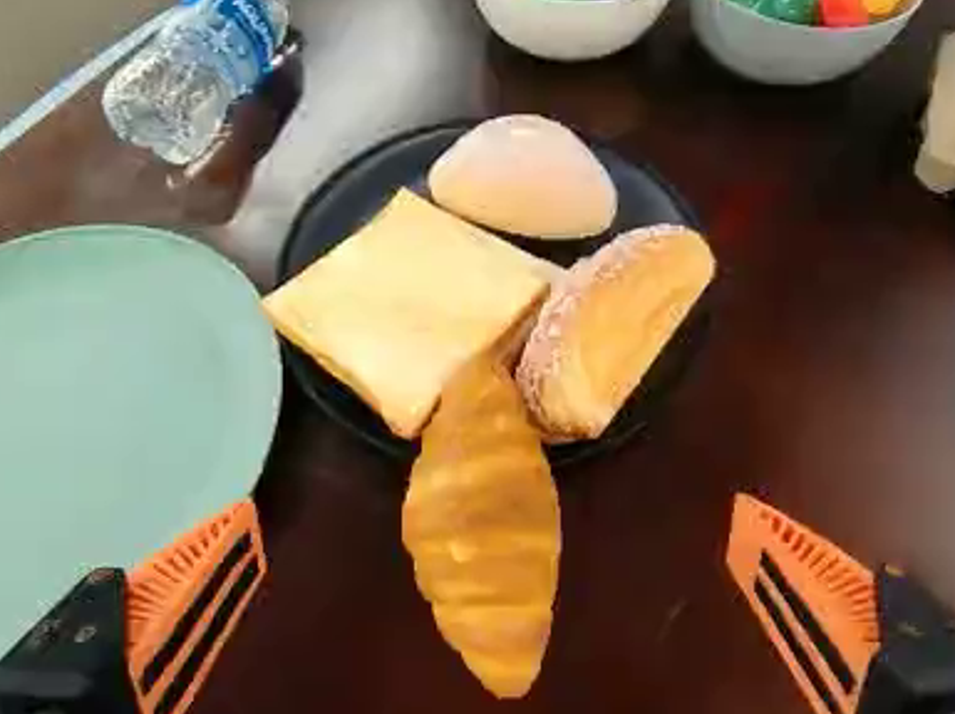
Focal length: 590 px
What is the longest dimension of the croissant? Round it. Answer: 6 inches
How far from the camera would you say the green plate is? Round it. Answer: 12 inches
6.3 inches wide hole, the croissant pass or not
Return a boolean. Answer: true
